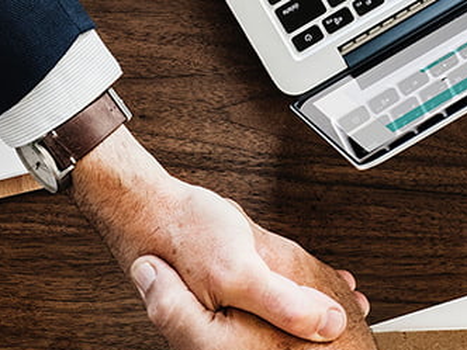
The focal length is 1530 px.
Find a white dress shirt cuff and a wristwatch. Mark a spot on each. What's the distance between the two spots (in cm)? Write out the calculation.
White dress shirt cuff: pixel (61, 92), depth: about 79.7 cm
Wristwatch: pixel (73, 141), depth: about 82.1 cm
Difference across the image: about 2.4 cm
Depth difference = 82.1 - 79.7 = 2.4 cm
Straight-line distance = sqrt(difference across the image^2 + depth difference^2) = sqrt(2.4^2 + 2.4^2) = 3.4 cm
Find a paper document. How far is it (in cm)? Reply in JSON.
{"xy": [466, 312], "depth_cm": 92.3}
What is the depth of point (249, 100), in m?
0.919
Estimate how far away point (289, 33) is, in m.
0.874
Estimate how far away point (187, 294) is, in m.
0.828
